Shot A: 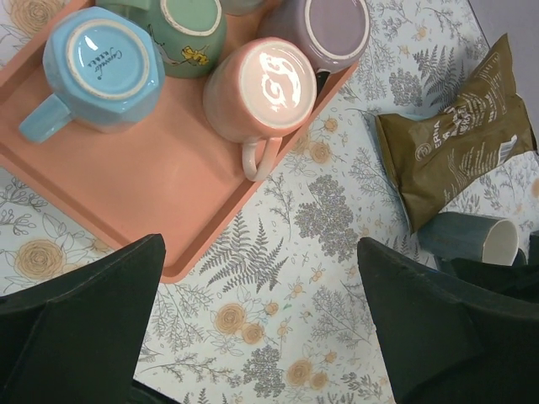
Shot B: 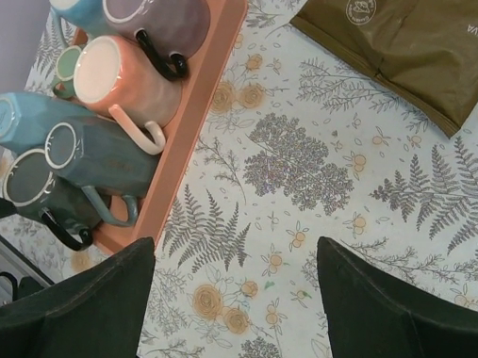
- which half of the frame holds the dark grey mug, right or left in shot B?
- Left.
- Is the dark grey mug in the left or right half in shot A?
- Right.
